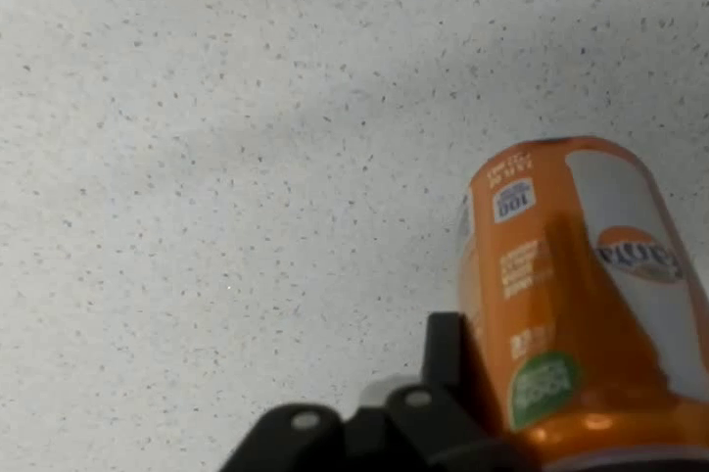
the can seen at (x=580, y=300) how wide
Roughly 5 centimetres.
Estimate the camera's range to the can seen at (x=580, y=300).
Roughly 14 centimetres.
